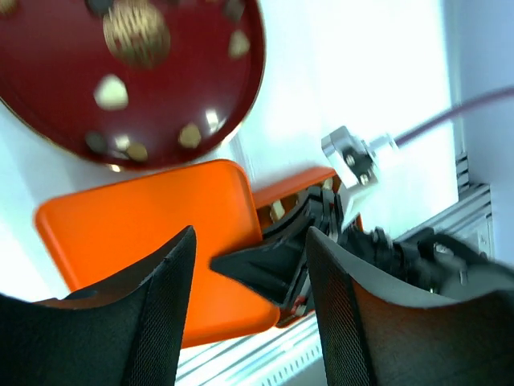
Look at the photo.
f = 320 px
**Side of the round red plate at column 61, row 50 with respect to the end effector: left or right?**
Left.

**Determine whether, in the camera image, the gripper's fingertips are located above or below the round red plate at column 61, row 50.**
Below.

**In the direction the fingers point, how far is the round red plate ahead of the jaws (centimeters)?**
24.0 centimetres.

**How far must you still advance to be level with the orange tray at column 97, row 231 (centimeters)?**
7.6 centimetres.

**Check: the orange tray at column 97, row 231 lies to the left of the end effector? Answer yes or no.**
Yes.

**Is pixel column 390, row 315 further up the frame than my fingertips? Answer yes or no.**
No.

